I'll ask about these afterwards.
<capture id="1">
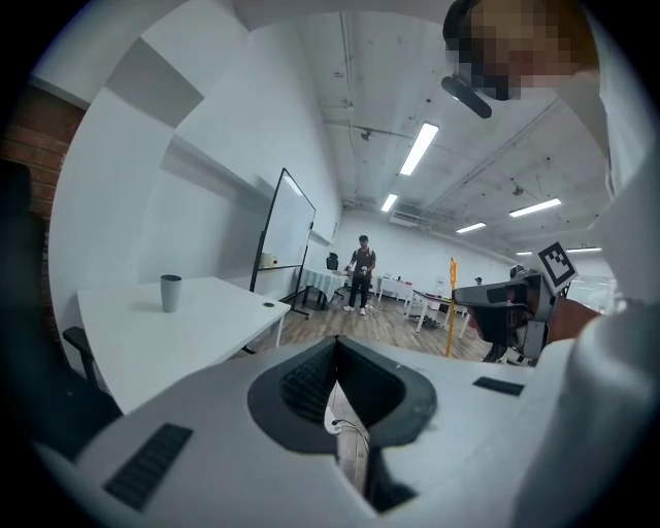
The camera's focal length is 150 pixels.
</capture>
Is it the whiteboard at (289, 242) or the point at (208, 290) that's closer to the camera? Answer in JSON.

{"estimate": "point at (208, 290)"}

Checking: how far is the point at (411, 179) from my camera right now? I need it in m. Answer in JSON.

{"estimate_m": 3.25}

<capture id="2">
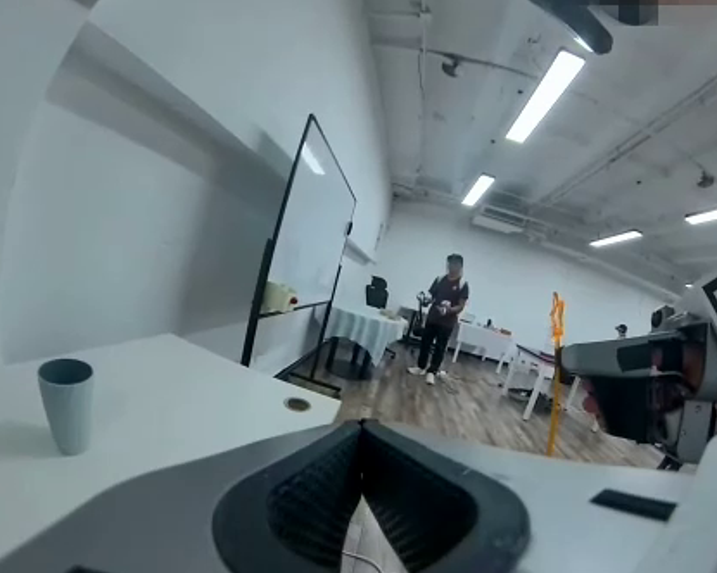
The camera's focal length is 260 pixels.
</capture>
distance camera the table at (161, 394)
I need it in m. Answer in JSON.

{"estimate_m": 0.43}

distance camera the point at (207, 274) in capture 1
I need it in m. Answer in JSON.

{"estimate_m": 1.02}

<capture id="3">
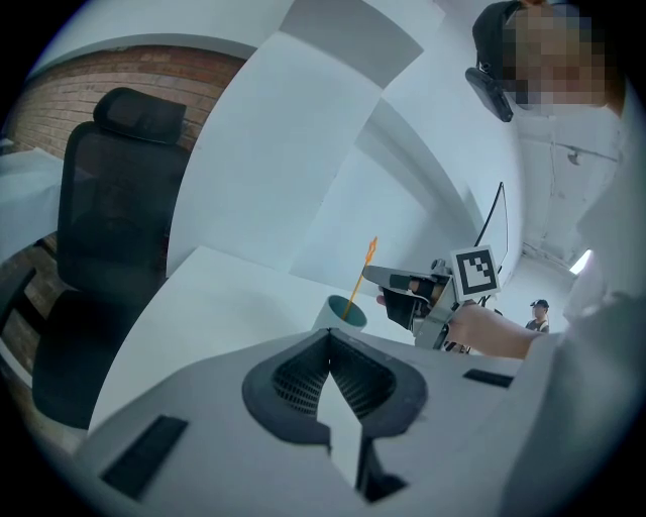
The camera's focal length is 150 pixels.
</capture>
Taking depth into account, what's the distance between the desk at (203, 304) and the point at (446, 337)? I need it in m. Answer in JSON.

{"estimate_m": 0.41}

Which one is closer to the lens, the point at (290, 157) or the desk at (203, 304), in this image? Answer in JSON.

{"estimate": "desk at (203, 304)"}

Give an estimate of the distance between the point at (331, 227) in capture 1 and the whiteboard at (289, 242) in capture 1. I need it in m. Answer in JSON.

{"estimate_m": 2.91}

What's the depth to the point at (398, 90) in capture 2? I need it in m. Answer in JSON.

{"estimate_m": 2.49}

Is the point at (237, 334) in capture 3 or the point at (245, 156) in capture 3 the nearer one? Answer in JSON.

{"estimate": "point at (237, 334) in capture 3"}

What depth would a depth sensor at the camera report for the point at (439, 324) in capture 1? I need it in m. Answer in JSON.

{"estimate_m": 3.21}

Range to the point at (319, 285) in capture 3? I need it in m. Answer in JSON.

{"estimate_m": 0.56}

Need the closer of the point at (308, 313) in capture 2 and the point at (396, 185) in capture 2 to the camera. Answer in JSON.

{"estimate": "point at (308, 313) in capture 2"}

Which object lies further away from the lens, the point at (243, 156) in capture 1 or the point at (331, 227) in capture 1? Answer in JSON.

{"estimate": "point at (331, 227) in capture 1"}

